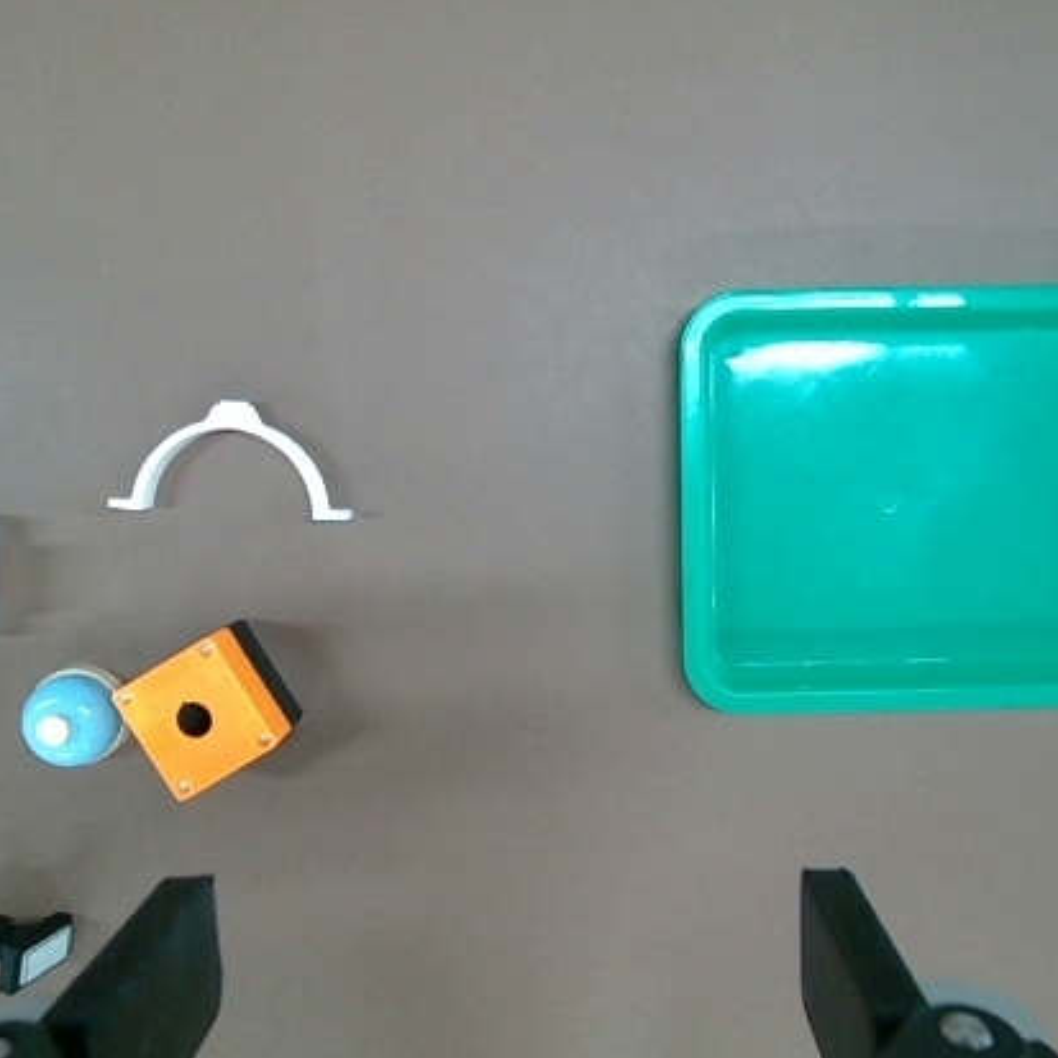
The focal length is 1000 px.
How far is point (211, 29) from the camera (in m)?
0.611
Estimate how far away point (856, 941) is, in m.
0.124
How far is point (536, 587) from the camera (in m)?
0.646
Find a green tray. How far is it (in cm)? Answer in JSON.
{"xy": [946, 485], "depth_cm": 63.9}
